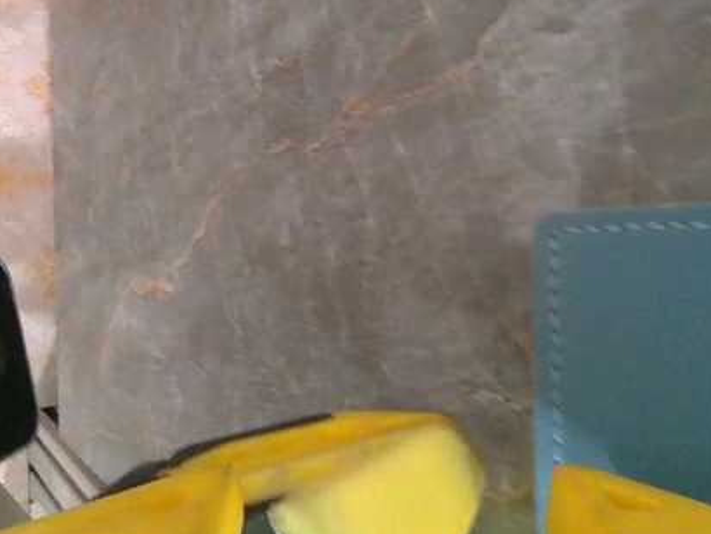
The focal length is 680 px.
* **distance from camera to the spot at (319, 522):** 10.8 cm.
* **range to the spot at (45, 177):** 53.1 cm.
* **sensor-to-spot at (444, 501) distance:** 12.2 cm.
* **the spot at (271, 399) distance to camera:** 23.4 cm.
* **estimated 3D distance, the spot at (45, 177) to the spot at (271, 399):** 38.1 cm.
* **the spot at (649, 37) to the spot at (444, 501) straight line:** 9.1 cm.
